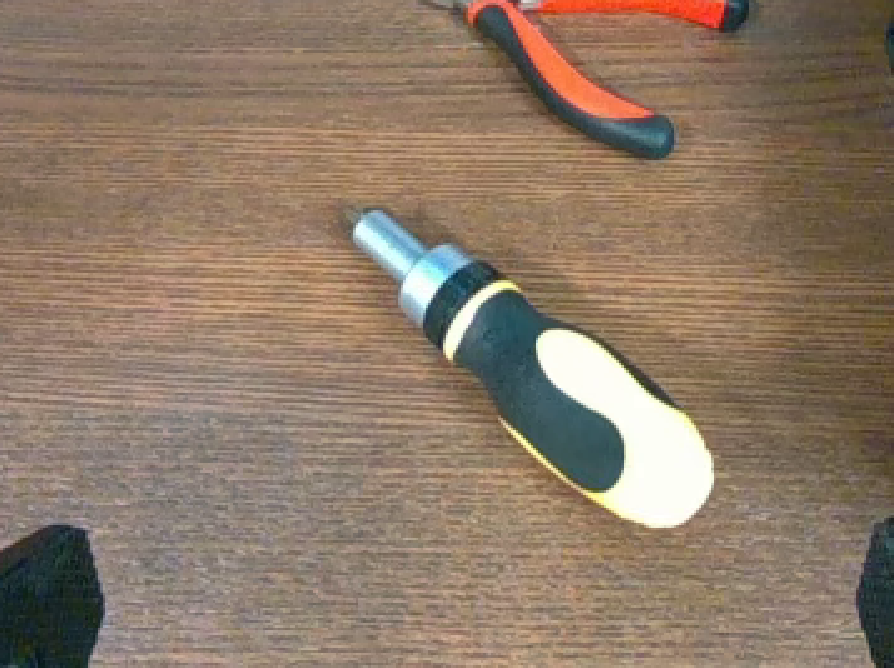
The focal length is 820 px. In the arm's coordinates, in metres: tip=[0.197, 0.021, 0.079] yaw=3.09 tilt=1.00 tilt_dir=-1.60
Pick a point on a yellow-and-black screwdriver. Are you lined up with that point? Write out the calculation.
Yellow-and-black screwdriver: pixel (592, 416)
Going straight down, the gripper lands at: (495, 660)
Error right in the image ≈ 0.021 m
Error up in the image ≈ 0.044 m
Image right, in the arm's axes = (cos(yaw), sin(yaw)) = (cos(3.09), sin(3.09)) = (-0.999, 0.052)
Image up, in the arm's axes = (-sin(yaw), cos(yaw)) = (-0.052, -0.999)
Move = error right * image right + error up * image up = 0.021 * (-0.999, 0.052) + 0.044 * (-0.052, -0.999) = (-0.023, -0.043) m
Target = tip + move = (0.197, 0.021) + (-0.023, -0.043) = (0.174, -0.022) m
Length of the move = sqrt((-0.023)^2 + (-0.043)^2) = 0.049 m
Lined up (within 0.02 m)? 0.049 >= 0.02, so no
